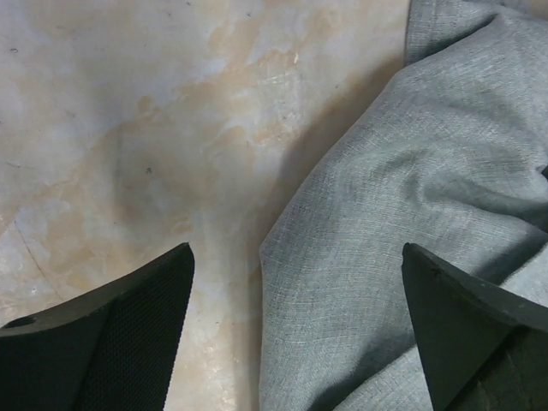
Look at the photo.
The distance from the camera to point (98,127) comes out to 14.1 centimetres.
The distance from the camera to point (280,128) comes out to 16.8 centimetres.
The distance from the camera to point (122,282) comes out to 10.5 centimetres.
The distance from the camera to point (83,248) comes out to 15.3 centimetres.
The distance from the camera to point (47,258) comes out to 15.0 centimetres.
The distance from the camera to point (273,248) comes out to 16.9 centimetres.
Judging by eye, point (6,350) is 5.5 centimetres from the camera.
